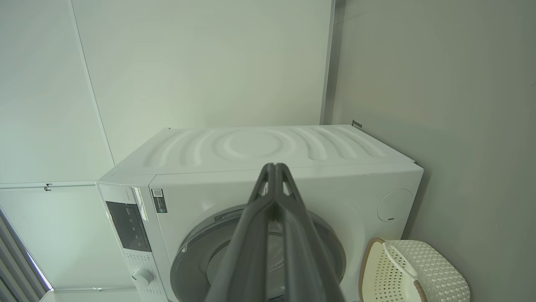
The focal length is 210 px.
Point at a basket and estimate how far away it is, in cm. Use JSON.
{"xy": [408, 275], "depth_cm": 45.3}
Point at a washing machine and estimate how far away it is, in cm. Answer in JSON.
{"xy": [176, 190], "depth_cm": 46.7}
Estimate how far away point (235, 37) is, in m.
0.94
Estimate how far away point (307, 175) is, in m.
0.51
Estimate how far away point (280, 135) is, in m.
0.83
